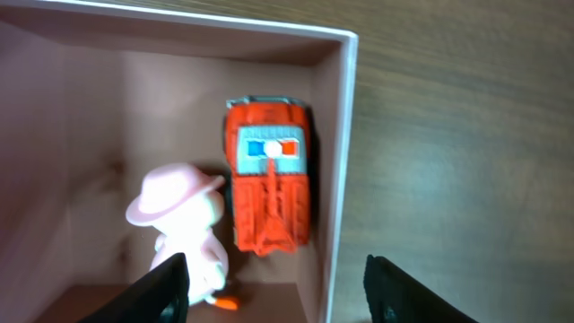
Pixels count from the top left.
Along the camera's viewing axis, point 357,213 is 25.9 centimeters out.
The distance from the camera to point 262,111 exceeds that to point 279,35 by 3.7 centimeters.
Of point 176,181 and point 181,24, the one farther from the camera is point 176,181.
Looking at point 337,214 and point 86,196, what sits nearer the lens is point 337,214.
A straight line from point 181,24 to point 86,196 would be 16.2 centimeters long.
